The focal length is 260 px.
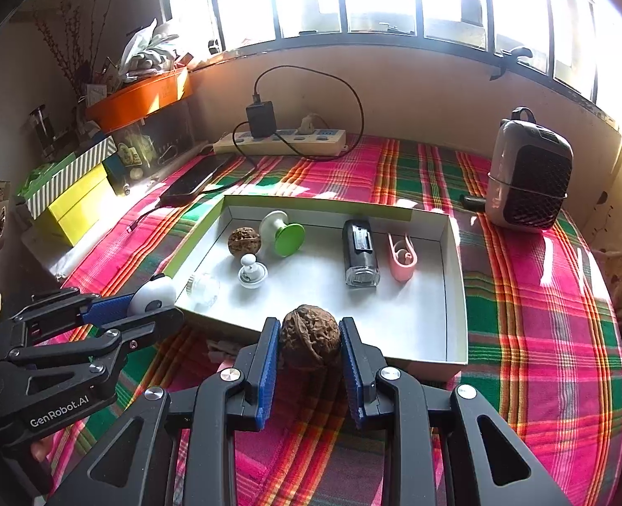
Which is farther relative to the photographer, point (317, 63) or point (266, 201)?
point (317, 63)

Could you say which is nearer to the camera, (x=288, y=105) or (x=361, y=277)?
(x=361, y=277)

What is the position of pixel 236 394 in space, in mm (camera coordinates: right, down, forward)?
(-24, 45, 71)

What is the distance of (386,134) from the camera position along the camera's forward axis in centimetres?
46.1

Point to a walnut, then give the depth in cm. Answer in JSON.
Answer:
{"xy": [309, 342], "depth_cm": 10.0}

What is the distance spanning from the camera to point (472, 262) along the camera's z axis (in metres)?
0.217

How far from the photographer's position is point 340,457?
0.119 meters

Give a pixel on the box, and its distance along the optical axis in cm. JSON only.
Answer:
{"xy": [454, 352], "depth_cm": 14.4}

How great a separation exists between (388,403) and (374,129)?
0.504 m

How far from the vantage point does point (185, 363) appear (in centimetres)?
17.2

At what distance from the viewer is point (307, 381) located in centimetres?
15.9

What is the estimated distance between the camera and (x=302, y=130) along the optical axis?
428 mm

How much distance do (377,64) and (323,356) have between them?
48.8 cm

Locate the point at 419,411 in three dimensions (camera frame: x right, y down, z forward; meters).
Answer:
(0.031, 0.045, 0.058)

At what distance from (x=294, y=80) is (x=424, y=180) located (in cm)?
33.2

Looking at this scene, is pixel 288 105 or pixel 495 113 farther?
pixel 288 105

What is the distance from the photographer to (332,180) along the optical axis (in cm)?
34.8

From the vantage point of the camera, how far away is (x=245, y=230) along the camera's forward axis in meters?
0.234

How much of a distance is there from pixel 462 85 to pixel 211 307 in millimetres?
521
